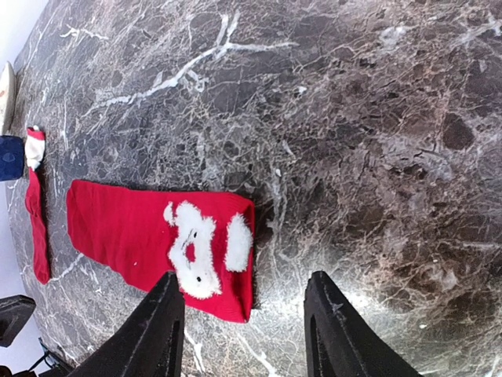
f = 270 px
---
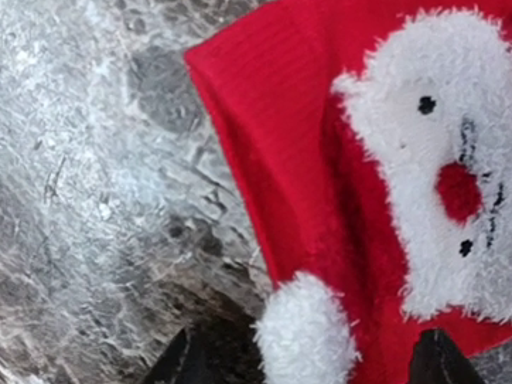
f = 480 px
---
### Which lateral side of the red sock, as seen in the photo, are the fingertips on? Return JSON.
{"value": "left"}

